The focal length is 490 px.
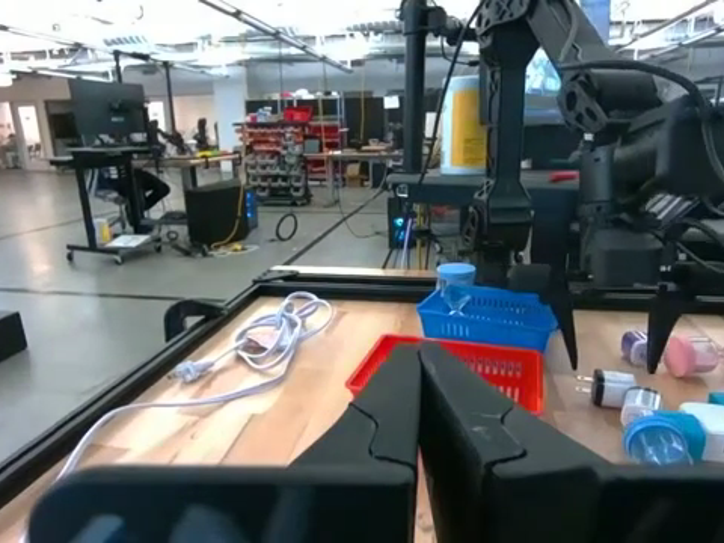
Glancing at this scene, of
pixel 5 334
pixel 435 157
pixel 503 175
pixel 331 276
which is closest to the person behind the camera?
pixel 503 175

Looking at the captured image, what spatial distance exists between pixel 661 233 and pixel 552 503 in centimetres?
43.1

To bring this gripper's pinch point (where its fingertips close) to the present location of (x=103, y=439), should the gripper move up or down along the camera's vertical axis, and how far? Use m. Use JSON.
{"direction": "down", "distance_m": 0.123}

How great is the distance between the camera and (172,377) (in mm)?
523

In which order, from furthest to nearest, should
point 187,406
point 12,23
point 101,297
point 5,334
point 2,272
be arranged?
point 12,23
point 2,272
point 101,297
point 5,334
point 187,406

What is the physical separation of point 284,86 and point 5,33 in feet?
8.809

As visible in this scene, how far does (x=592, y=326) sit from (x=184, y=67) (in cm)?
526.7

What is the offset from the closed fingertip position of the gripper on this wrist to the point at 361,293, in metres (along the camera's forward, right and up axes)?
(0.648, -0.013, -0.014)

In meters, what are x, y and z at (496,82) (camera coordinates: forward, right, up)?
(0.631, 0.175, 0.246)

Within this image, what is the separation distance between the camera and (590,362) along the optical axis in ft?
1.742

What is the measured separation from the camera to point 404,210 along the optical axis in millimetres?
1221

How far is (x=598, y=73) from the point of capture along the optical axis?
16.67 inches

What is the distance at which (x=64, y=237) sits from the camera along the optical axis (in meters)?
4.768

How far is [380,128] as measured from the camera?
204.54 inches

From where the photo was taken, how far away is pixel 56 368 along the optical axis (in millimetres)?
2330

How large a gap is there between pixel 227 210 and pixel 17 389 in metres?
2.547

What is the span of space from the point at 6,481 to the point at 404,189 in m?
0.945

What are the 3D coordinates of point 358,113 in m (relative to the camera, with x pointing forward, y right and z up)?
(5.196, -0.039, 1.672)

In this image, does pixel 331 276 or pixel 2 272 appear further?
pixel 2 272

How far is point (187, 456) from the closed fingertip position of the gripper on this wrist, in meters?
0.347

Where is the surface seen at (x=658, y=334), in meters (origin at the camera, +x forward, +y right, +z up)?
(0.433, 0.268, -0.057)

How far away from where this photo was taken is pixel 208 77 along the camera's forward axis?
198.31 inches

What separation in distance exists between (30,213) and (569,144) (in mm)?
5637

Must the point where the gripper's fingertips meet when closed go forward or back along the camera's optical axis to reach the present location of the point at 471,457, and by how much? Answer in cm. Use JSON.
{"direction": "back", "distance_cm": 4.5}

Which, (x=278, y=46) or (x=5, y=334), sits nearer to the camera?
(x=5, y=334)

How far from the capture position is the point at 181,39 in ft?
15.831

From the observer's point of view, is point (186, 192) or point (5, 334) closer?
point (5, 334)
